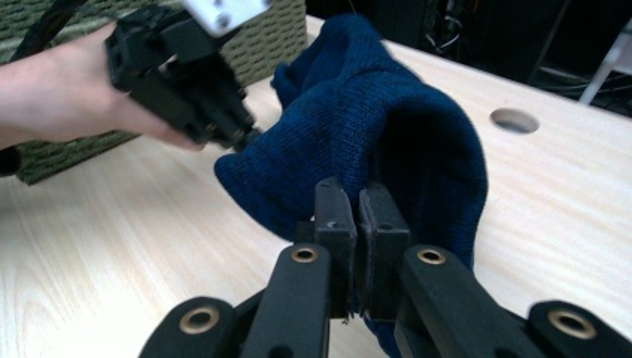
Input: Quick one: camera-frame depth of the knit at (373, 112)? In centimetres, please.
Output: 10.7
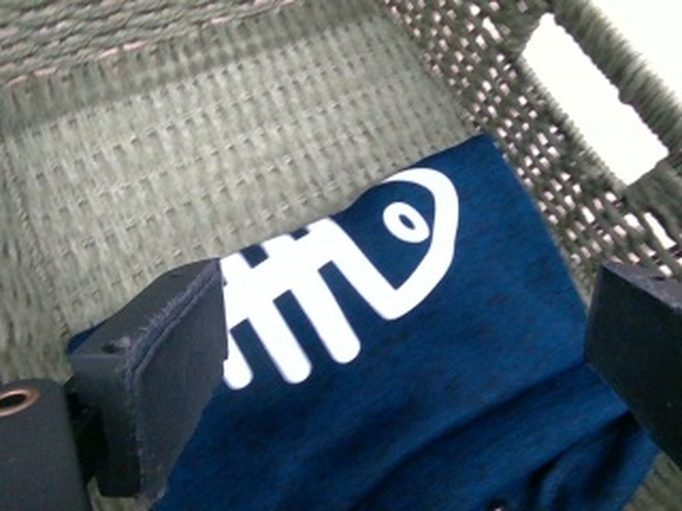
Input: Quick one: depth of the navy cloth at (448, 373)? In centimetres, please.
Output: 21.3
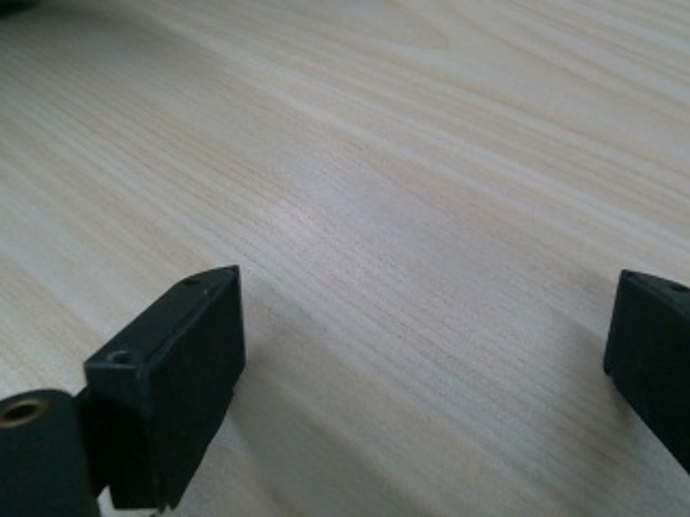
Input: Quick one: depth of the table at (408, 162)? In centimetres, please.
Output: 13.1
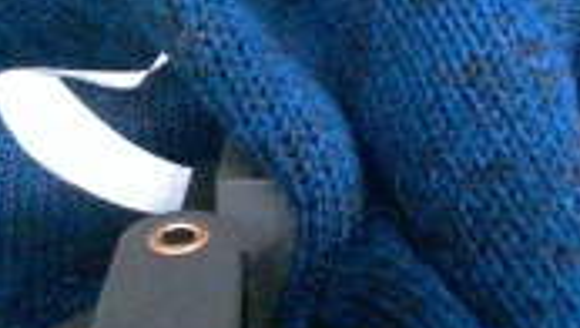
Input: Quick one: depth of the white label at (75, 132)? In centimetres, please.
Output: 12.3
